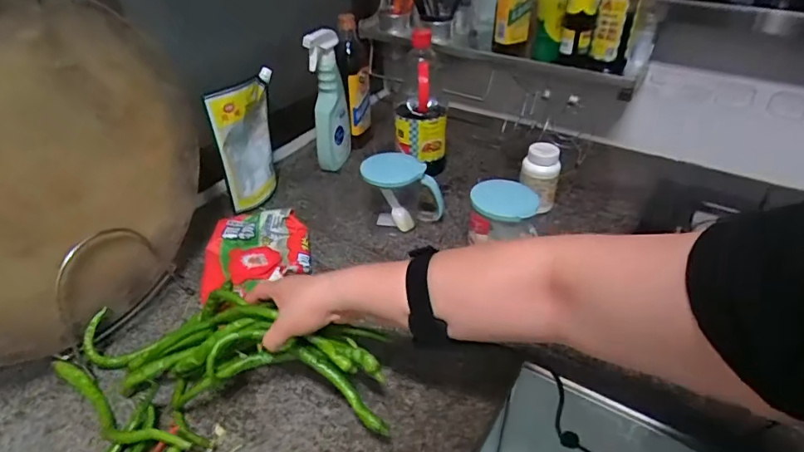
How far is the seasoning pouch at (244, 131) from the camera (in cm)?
81.8
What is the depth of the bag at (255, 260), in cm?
72.6
